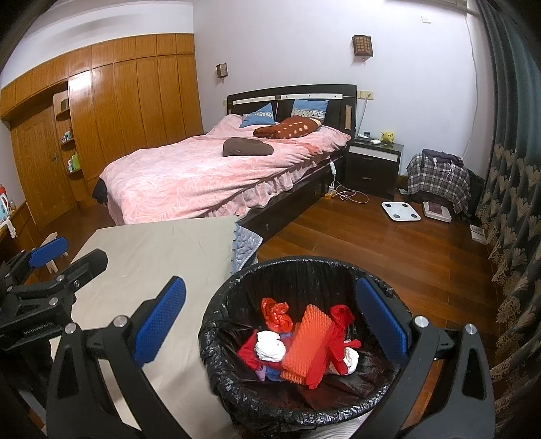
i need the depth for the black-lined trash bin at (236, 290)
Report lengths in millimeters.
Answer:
359
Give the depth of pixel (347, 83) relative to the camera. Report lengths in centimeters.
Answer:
169.5
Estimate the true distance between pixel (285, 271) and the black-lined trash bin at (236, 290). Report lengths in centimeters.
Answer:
11.6
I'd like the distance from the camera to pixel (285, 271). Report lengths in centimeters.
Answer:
42.5
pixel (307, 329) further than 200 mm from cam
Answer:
Yes
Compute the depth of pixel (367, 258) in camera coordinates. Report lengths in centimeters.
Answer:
111.0
